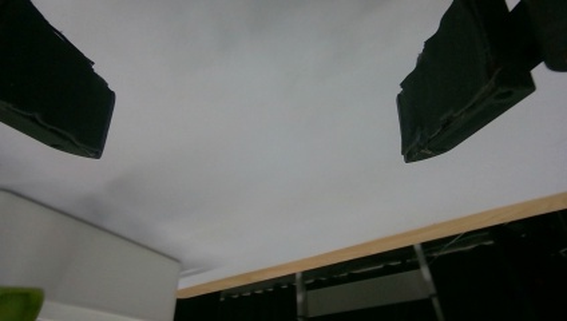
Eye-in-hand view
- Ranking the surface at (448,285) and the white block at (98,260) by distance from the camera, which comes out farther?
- The surface at (448,285).
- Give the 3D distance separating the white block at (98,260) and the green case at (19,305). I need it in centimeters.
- 12.2 cm.
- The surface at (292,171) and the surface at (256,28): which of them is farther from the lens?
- The surface at (292,171).
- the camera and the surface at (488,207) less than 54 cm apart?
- Yes.
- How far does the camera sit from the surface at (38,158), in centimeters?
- 27.3 cm.
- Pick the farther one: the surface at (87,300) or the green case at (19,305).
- The surface at (87,300).
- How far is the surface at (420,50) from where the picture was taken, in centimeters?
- 19.3 cm.
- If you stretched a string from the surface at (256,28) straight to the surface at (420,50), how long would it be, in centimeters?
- 11.0 cm.
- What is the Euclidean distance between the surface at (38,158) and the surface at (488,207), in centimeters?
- 49.3 cm.
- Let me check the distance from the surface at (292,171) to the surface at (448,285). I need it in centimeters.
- 195.2 cm.
